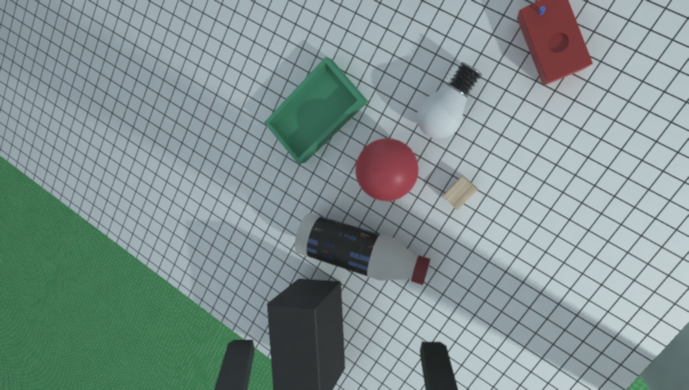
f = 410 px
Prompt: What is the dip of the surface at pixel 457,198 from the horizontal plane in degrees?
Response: 0

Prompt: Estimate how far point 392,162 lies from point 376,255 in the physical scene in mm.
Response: 103

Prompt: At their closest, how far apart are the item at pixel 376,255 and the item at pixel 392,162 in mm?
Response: 41

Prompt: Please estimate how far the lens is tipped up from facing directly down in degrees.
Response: 20

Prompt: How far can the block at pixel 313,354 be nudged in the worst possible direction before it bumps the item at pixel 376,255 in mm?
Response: 29

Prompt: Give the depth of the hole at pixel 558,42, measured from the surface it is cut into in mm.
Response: 4

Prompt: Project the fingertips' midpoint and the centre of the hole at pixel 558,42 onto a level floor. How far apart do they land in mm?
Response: 177

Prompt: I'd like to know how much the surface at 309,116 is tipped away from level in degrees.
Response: 0

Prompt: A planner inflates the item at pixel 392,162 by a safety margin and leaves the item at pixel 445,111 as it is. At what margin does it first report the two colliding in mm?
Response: 21

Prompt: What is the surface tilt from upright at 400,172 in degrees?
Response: 52

